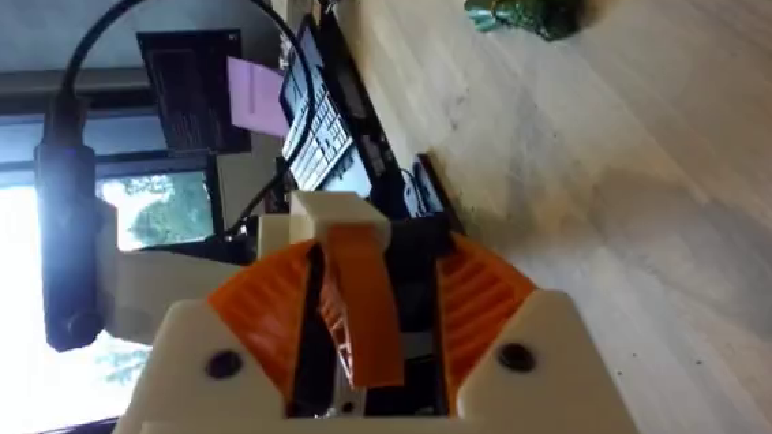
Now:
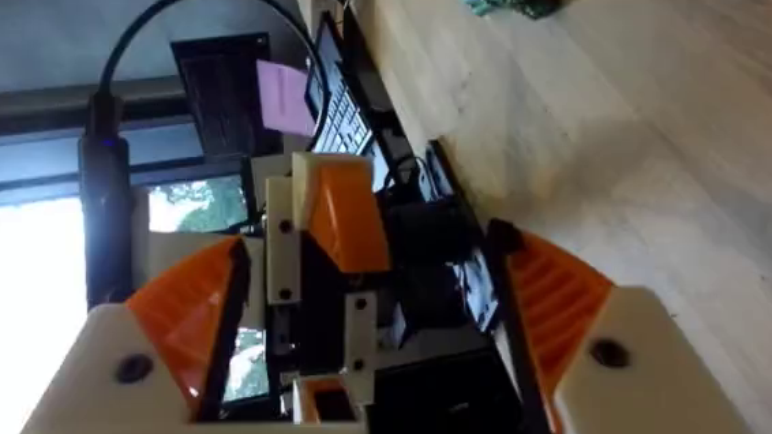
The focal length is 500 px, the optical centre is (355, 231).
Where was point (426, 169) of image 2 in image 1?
[412, 183]
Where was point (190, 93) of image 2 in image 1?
[156, 87]
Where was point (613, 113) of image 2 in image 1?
[635, 147]
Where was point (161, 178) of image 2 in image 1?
[120, 170]
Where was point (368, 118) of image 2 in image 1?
[349, 124]
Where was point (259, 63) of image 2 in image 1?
[230, 60]
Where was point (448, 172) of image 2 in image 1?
[437, 188]
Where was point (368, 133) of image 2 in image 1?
[348, 139]
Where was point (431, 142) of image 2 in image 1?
[420, 156]
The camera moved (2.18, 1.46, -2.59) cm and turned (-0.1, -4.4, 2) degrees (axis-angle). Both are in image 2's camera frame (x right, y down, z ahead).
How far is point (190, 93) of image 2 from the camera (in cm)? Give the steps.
Match in image 1: (156, 87)
Lens distortion: small
With the camera's turn undone = (156, 87) rotated by (0.1, 4.4, -2) degrees = (194, 96)
Parallax in x = 194 − 190 = 4 px, too small to triangulate
Estimated depth ≈ 207.7 cm
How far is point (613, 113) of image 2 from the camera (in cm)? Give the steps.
Match in image 1: (635, 147)
Lens distortion: small
With the camera's turn undone = (635, 147) rotated by (0.1, 4.4, -2) degrees = (685, 131)
Parallax in x = 685 − 613 = 72 px
Pixels from centre = 685 − 355 = 330 px
Depth = (focal length × move right − pixels from centre × move ahead) / parallax = (500 × 2.18 − 330 × (-2.59)) / 72 = (1090 − (-854.7)) / 72 = 1944.7 / 72 = 27.0 cm
